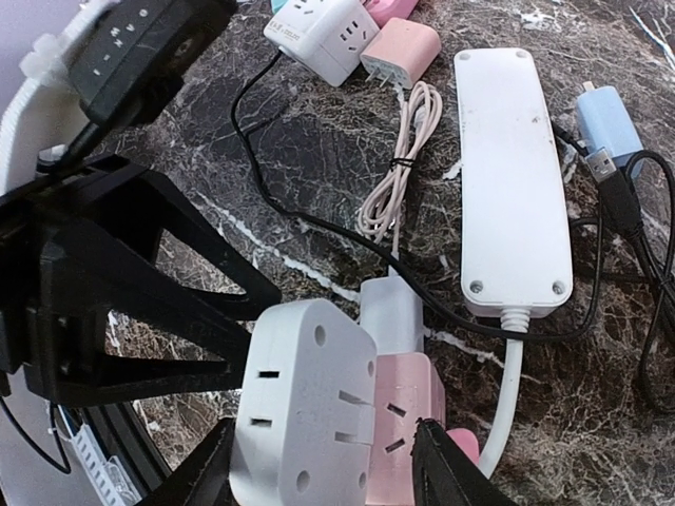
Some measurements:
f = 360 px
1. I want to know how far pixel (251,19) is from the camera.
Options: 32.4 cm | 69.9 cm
32.4 cm
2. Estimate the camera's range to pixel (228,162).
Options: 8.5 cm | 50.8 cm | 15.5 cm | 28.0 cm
28.0 cm
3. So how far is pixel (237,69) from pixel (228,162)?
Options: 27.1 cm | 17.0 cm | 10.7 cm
10.7 cm
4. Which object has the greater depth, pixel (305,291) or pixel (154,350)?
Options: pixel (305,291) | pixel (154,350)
pixel (154,350)
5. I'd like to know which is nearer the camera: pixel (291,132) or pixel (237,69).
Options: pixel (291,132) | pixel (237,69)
pixel (291,132)
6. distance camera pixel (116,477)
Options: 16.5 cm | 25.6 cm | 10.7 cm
25.6 cm
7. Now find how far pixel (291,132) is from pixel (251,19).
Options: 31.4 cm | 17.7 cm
17.7 cm
